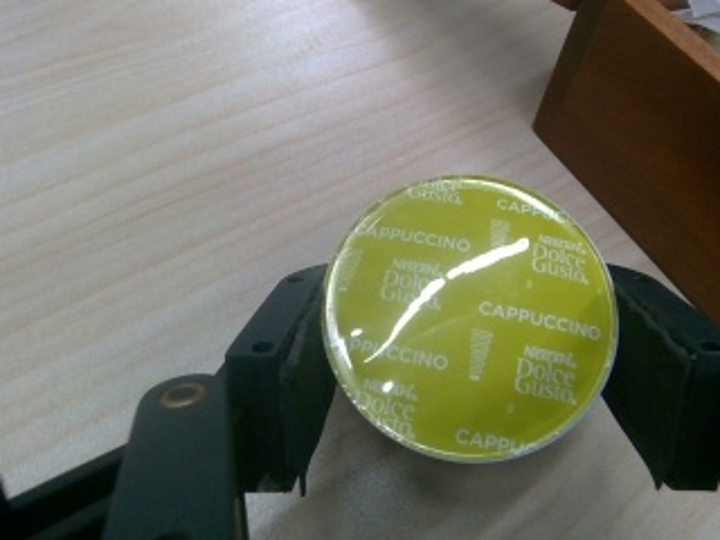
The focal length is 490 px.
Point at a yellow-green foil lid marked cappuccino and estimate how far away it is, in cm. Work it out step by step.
Pixel: (471, 316)
Edges: (325, 318), (615, 318)
Size in pixels = 615 − 325 = 290 px
Real size ≈ 4.7 cm
Depth = focal length × real size ÷ size in pixels = 490 × 4.7 ÷ 290 = 7.9 cm
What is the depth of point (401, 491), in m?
0.107
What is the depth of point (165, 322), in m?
0.119
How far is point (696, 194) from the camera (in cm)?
11.5
